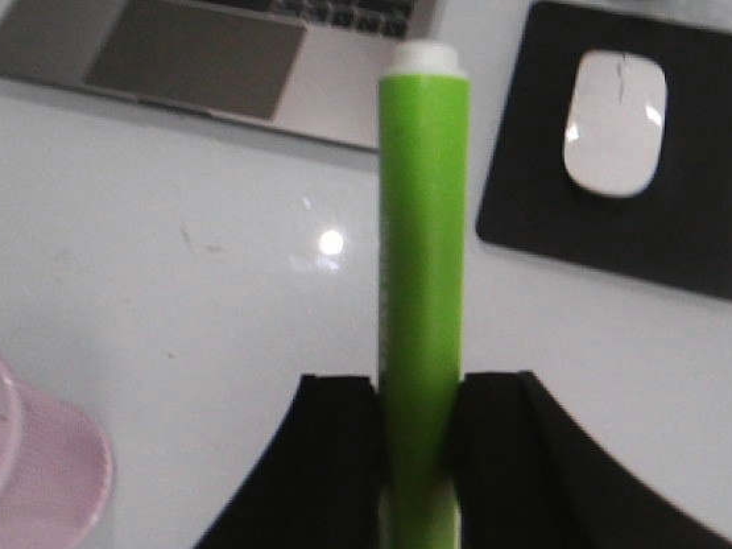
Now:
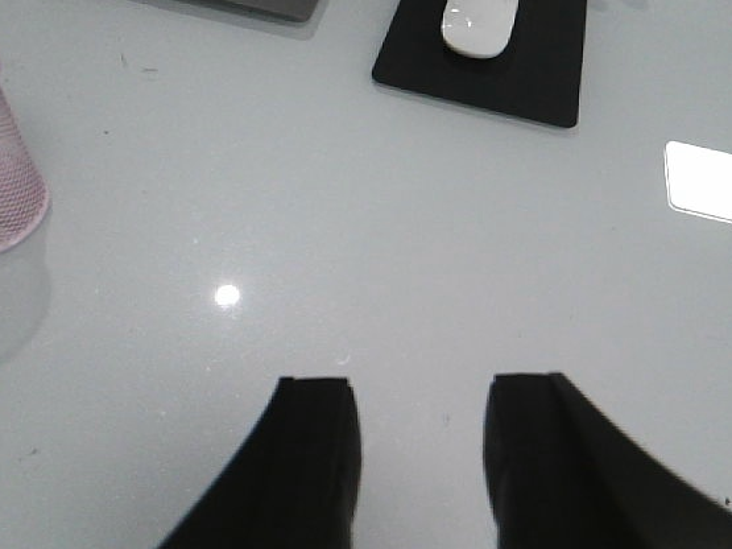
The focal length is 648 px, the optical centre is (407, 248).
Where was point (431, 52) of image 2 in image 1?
[551, 184]
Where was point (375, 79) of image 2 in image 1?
[480, 237]
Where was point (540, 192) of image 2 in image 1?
[702, 412]
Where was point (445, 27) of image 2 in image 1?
[568, 156]
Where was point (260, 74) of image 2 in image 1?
[342, 240]
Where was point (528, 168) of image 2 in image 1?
[685, 371]
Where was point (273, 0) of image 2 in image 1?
[353, 124]
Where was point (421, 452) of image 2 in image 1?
out of view
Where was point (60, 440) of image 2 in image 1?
out of view
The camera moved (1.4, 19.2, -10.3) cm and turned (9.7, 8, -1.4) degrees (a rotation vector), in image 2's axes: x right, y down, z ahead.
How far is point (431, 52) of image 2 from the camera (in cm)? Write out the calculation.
Match in image 1: (551, 184)
Lens distortion: small
Without the rotation = (551, 184) rotated by (-9.7, -8, 1.4) degrees = (458, 297)
Disparity in y = 297 - 52 = 245 px
Pixels from centre = 297 - 248 = 49 px
Depth = (focal length · move down - pixels from centre · move ahead) / disparity = (648 · 19.2 - 49 · (-10.3)) / 245 = (12441.6 - (-504.7)) / 245 = 12946.3 / 245 = 52.8 cm
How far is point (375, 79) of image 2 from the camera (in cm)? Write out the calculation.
Match in image 1: (480, 237)
Lens distortion: small
Without the rotation = (480, 237) rotated by (-9.7, -8, 1.4) degrees = (388, 348)
Disparity in y = 348 - 79 = 269 px
Pixels from centre = 348 - 248 = 100 px
Depth = (focal length · move down - pixels from centre · move ahead) / disparity = (648 · 19.2 - 100 · (-10.3)) / 269 = (12441.6 - (-1030)) / 269 = 13471.6 / 269 = 50.1 cm
